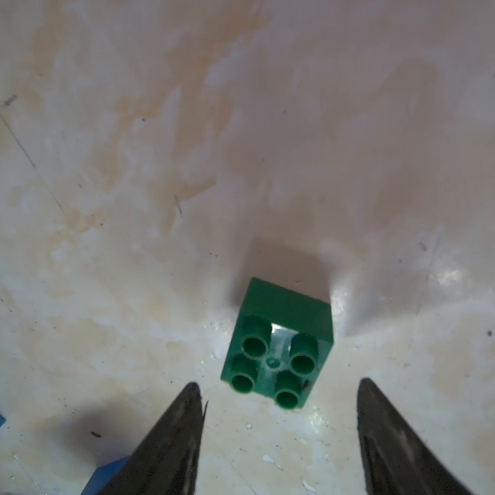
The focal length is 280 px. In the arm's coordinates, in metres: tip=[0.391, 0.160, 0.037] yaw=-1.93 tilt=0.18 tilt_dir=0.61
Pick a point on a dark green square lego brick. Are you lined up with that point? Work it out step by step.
Dark green square lego brick: pixel (283, 335)
Where the gripper would land: (281, 391)
Offset right in the picture ≈ 0.000 m
Offset up in the picture ≈ 0.020 m
Picture right, in the arm's axes = (cos(yaw), sin(yaw)) = (cos(-1.93), sin(-1.93)) = (-0.352, -0.936)
Picture up, in the arm's axes = (-sin(yaw), cos(yaw)) = (0.936, -0.352)
Move = offset right · picture right + offset up · picture up = 0.000 · (-0.352, -0.936) + 0.020 · (0.936, -0.352) = (0.019, -0.007) m
New position = tip + move = (0.391, 0.160) + (0.019, -0.007) = (0.410, 0.153) m
Distance to move = √(0.019² + (-0.007)²) = 0.02025 m
Lined up (within 0.02 m)? 0.02025 ≥ 0.02, so no
